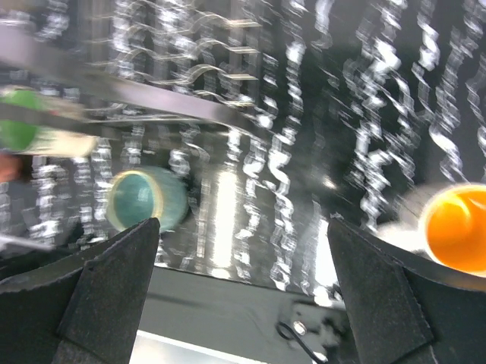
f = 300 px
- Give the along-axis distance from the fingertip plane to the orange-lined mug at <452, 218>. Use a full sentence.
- Ignoring sideways offset, the orange-lined mug at <452, 218> is ahead of the fingertips along the gripper's axis by 12.7 centimeters.
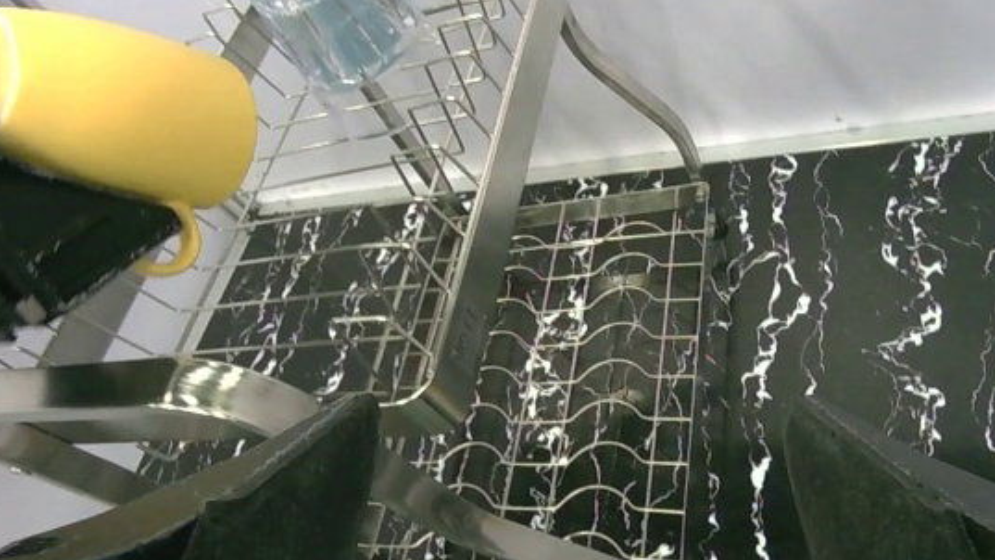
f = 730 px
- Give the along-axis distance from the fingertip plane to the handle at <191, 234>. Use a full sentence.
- Ignoring sideways offset, the handle at <191, 234> is ahead of the fingertips along the gripper's axis by 15.9 centimeters.
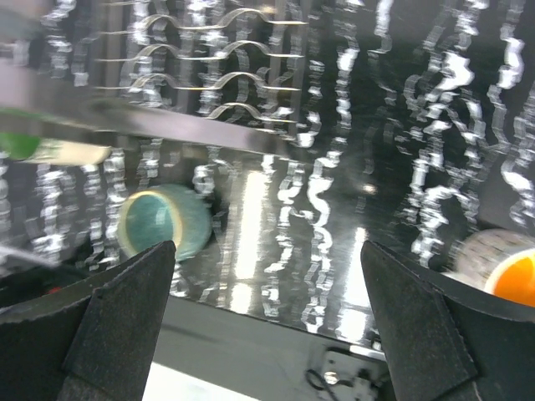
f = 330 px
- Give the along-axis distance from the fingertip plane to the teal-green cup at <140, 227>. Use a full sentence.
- Ignoring sideways offset, the teal-green cup at <140, 227> is ahead of the fingertips along the gripper's axis by 18.6 centimeters.
